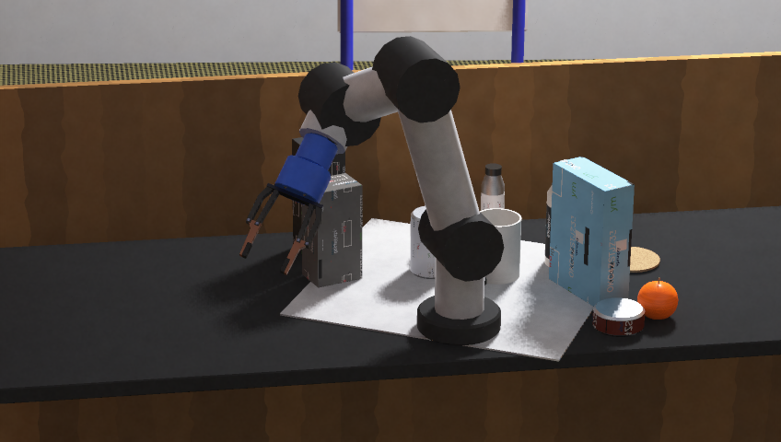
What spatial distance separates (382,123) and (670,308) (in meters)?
0.742

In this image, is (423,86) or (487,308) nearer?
(423,86)

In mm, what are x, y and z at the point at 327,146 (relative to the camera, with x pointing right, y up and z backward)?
(-100, 118, -3636)

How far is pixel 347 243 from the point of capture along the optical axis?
12.798ft

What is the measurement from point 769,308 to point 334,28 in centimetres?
329.8

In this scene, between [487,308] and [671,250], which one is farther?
[671,250]

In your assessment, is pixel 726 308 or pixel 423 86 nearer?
pixel 423 86

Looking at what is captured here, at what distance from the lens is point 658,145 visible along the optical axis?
4.347 metres

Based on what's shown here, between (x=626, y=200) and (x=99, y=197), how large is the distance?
102.4 cm

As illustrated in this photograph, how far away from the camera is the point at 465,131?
427.5 centimetres

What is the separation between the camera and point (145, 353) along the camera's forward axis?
3676 millimetres

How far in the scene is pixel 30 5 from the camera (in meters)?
6.885

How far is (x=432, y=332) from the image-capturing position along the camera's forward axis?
3708 mm

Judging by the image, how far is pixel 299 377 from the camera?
362.8 centimetres

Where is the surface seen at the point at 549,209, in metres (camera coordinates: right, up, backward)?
(0.275, 0.020, -3.955)

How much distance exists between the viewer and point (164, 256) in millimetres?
4029

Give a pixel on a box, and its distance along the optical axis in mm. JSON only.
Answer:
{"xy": [590, 230], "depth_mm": 3804}

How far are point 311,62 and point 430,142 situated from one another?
11.330ft
